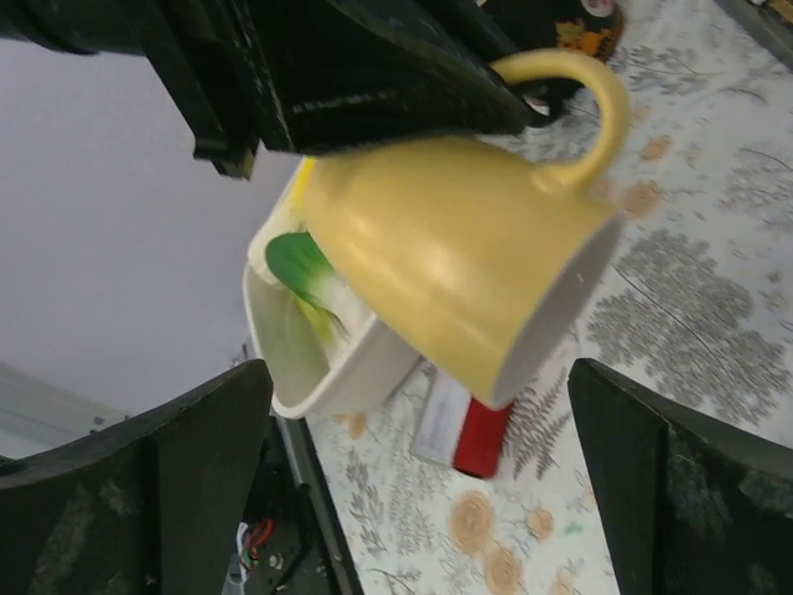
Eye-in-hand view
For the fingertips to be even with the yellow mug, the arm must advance 0.040 m.
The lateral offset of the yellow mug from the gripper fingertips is 0.014 m to the right.
